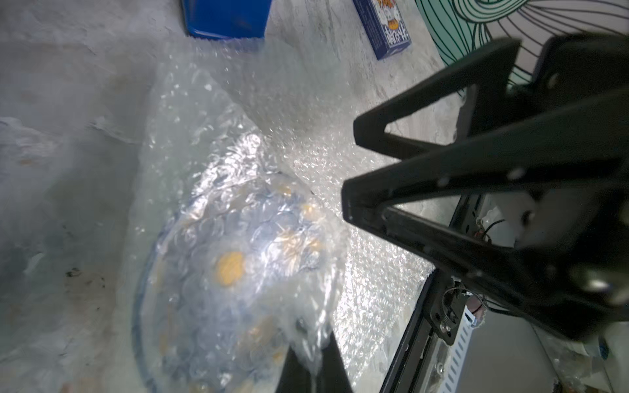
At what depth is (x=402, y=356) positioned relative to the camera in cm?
25.7

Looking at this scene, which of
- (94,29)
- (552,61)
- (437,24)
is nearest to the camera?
(552,61)

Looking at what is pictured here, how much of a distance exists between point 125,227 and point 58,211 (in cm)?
3.2

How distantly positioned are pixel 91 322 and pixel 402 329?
0.934 ft

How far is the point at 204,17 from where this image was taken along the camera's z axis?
0.16 meters

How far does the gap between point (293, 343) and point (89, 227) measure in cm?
14.4

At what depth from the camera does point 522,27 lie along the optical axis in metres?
0.36

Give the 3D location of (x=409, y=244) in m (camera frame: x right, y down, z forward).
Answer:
(0.040, 0.017, 0.089)

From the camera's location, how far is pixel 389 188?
0.08m

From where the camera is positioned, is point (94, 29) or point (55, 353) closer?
point (55, 353)

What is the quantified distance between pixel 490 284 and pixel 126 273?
7.58 inches

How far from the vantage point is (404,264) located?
0.28 m

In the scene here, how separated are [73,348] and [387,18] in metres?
0.42

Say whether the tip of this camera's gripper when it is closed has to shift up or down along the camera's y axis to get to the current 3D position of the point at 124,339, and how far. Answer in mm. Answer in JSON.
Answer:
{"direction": "down", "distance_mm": 31}

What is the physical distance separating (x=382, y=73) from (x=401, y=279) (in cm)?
25.7

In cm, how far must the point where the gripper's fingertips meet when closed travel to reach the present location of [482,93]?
13.2

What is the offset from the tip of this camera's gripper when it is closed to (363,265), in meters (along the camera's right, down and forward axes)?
(0.058, 0.019, 0.149)

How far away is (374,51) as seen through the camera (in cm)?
30.0

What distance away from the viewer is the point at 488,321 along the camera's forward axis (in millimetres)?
363

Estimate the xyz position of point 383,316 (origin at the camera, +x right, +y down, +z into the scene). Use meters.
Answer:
(0.082, 0.125, 0.250)

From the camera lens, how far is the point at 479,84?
0.11m

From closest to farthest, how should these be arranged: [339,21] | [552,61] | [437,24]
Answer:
[552,61] < [339,21] < [437,24]

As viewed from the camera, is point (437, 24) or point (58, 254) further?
point (437, 24)

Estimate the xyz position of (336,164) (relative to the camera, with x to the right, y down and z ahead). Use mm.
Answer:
(28, -35, 242)

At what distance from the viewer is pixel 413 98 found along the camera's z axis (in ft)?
0.40

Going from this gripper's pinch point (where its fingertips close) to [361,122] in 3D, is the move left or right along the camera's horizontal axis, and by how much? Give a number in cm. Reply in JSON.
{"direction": "right", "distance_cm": 3.2}

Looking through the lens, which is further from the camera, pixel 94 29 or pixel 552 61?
pixel 94 29
